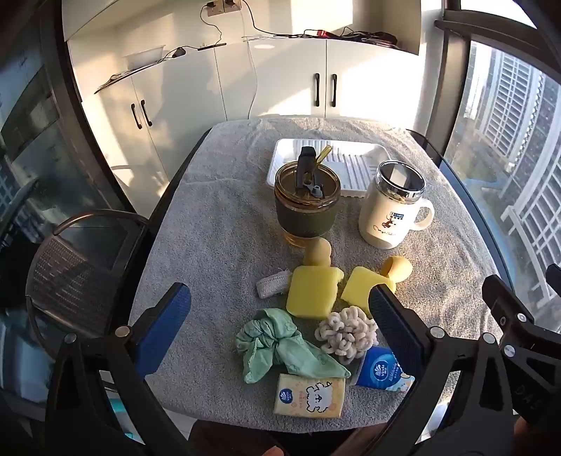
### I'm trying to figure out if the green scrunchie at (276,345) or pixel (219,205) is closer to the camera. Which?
The green scrunchie at (276,345) is closer to the camera.

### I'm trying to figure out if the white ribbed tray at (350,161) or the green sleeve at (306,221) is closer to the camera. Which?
The green sleeve is closer to the camera.

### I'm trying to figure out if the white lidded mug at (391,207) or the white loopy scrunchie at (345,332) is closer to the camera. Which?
The white loopy scrunchie is closer to the camera.

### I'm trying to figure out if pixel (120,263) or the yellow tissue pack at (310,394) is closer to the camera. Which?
The yellow tissue pack at (310,394) is closer to the camera.

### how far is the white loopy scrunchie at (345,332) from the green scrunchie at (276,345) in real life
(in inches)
It's about 3.2 inches.

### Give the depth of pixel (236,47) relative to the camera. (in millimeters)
About 539 millimeters from the camera.

